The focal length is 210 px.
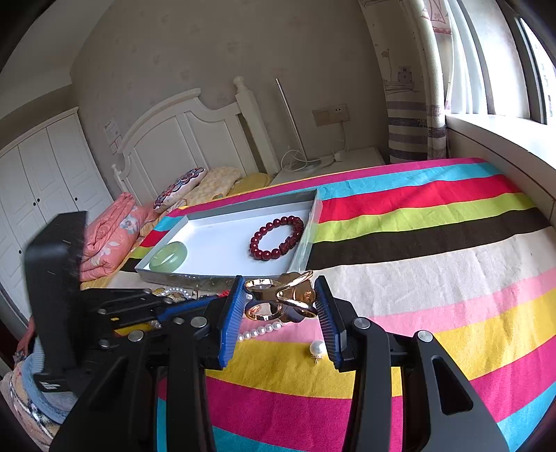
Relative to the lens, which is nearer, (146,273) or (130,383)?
(130,383)

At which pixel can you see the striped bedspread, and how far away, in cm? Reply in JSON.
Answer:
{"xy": [434, 250], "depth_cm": 17.6}

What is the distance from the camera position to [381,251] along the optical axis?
0.206m

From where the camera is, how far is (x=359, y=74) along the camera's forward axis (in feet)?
2.534

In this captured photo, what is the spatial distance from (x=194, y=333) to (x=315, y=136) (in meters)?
1.107

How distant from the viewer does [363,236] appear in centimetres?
23.5

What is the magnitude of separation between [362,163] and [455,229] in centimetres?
69.8

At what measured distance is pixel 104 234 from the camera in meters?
0.879

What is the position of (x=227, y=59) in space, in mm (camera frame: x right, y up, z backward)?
(-285, 928, -869)

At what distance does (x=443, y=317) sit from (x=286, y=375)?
0.131 meters

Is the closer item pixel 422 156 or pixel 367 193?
pixel 367 193

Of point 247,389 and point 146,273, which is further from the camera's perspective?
point 146,273

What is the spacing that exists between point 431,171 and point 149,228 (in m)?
1.268

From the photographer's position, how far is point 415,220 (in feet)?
0.729

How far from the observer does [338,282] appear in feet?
0.639

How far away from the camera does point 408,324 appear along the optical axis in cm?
13.2

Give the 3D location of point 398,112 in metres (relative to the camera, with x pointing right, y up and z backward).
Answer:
(0.416, 0.412, -0.582)

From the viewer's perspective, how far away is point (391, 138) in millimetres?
671
